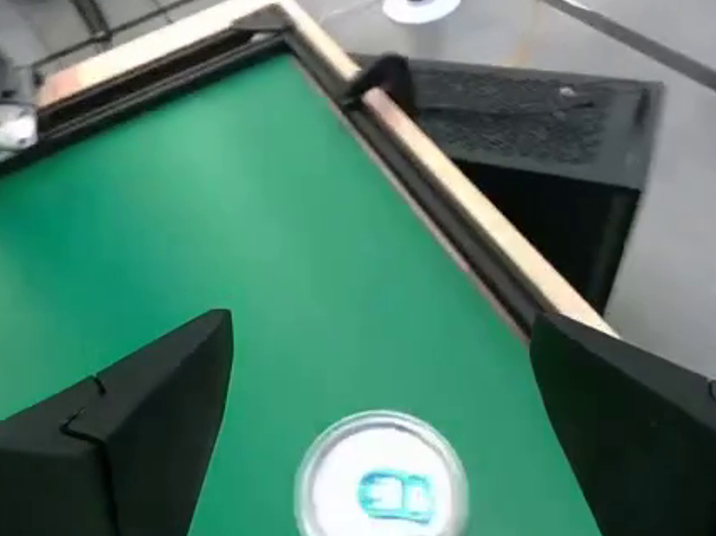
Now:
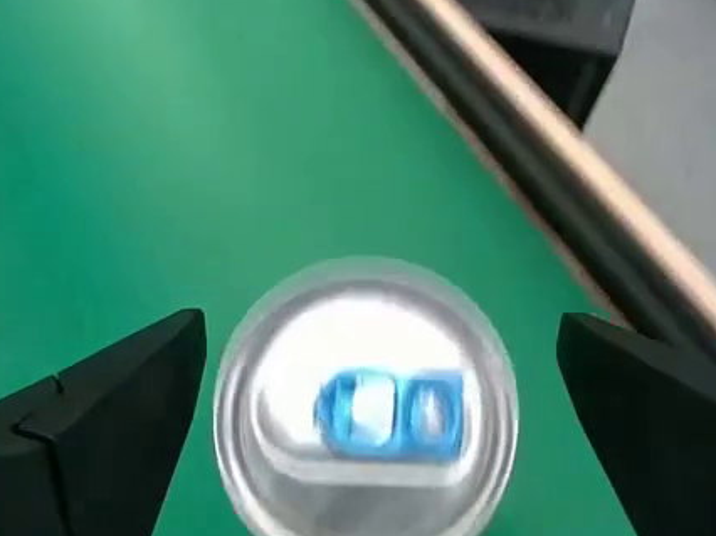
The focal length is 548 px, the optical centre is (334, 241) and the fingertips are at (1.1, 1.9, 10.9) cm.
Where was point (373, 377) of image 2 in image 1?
[387, 477]
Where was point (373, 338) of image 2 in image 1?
[389, 453]
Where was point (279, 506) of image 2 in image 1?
out of view
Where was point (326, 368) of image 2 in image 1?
[362, 468]
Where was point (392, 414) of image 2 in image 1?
[399, 496]
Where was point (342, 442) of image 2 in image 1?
[369, 508]
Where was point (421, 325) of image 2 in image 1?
[415, 446]
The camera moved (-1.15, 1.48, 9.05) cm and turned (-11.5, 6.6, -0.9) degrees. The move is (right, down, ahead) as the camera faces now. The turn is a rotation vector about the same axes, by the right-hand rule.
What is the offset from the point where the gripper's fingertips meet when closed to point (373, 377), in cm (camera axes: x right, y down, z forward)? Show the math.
In image 1: (387, 477)
Lens distortion: small
Without the rotation = (387, 477) rotated by (11.5, -6.6, 0.9) degrees = (320, 355)
Shift in x = 320 - 373 = -53 px
Pixels from centre = 320 - 334 = -14 px
Depth = (focal length * move right - pixels from centre * move ahead) / shift = (548 * (-1.15) - (-14) * 9.05) / (-53) = (-630.2 - (-126.7)) / (-53) = -503.5 / (-53) = 9.5 cm
Right of the camera = (x - centre x) * depth / focal length = (373 - 334) * 9.5 / 548 = 0.7 cm
Down from the camera = (y - centre y) * depth / focal length = (377 - 241) * 9.5 / 548 = 2.4 cm
From the fingertips = (right, down, depth) - fingertips = (0.7, 2.4, 9.5) - (1.1, 1.9, 10.9) = (-0.4, 0.5, -1.4) cm
Would closing now pinch that exact spot? yes
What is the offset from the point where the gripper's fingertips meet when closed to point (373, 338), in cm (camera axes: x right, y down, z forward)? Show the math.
In image 1: (389, 453)
Lens distortion: small
Without the rotation = (389, 453) rotated by (11.5, -6.6, 0.9) degrees = (322, 334)
Shift in x = 322 - 373 = -51 px
Pixels from centre = 322 - 334 = -12 px
Depth = (focal length * move right - pixels from centre * move ahead) / shift = (548 * (-1.15) - (-12) * 9.05) / (-51) = (-630.2 - (-108.6)) / (-51) = -521.6 / (-51) = 10.2 cm
Right of the camera = (x - centre x) * depth / focal length = (373 - 334) * 10.2 / 548 = 0.7 cm
Down from the camera = (y - centre y) * depth / focal length = (338 - 241) * 10.2 / 548 = 1.8 cm
From the fingertips = (right, down, depth) - fingertips = (0.7, 1.8, 10.2) - (1.1, 1.9, 10.9) = (-0.4, -0.1, -0.7) cm
Would closing now pinch that exact spot? yes
